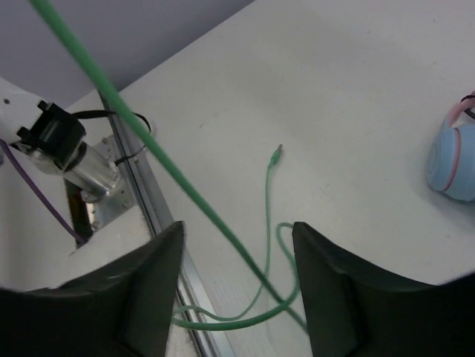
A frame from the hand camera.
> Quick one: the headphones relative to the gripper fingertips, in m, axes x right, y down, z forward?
[0.209, -0.035, 0.137]
